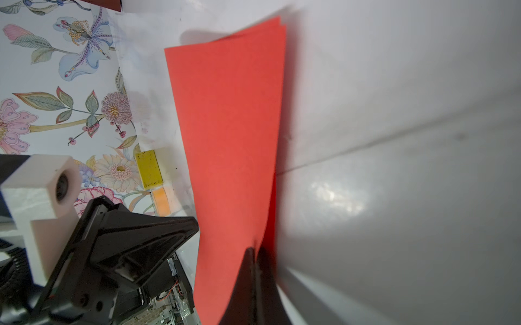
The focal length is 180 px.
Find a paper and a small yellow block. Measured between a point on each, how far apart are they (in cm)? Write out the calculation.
Paper: pixel (226, 73), depth ≈ 7.5 cm
Small yellow block: pixel (145, 158), depth ≈ 31.5 cm
Offset across the image ≈ 18.0 cm
Depth offset = 31.5 - 7.5 = 24.0 cm
Distance = √(offset across the image² + depth offset²) = √(18.0² + 24.0²) = 30.0 cm
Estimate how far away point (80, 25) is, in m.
0.470
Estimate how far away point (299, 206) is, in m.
0.066
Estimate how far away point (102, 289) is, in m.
0.153
